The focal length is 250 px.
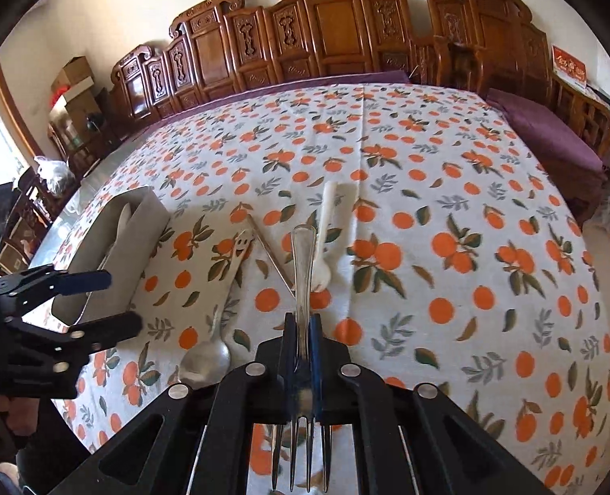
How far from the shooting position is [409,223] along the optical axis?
0.709ft

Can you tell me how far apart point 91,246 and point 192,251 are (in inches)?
7.57

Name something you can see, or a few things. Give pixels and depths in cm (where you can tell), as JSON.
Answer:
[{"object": "walls", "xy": [82, 27]}, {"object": "metal fork", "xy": [302, 270], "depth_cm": 14.4}, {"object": "purple undercloth", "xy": [552, 131]}]

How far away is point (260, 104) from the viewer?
1.753 feet

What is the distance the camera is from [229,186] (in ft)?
1.036

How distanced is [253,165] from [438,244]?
0.262m

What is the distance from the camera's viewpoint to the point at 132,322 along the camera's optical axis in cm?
12.4

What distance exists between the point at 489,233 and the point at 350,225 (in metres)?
0.140

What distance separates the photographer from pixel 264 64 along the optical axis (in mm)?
1017

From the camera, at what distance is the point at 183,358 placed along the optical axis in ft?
0.582

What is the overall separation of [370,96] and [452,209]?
35.8cm

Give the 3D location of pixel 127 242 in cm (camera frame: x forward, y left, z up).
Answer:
(23.0, 20.2, 0.9)

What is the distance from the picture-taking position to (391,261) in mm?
196

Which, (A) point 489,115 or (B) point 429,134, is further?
(A) point 489,115

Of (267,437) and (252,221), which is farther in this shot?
(252,221)

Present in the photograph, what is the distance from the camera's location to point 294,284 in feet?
0.661

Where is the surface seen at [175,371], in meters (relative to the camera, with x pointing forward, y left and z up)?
(0.171, 0.111, -0.105)

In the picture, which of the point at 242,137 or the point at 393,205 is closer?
the point at 393,205
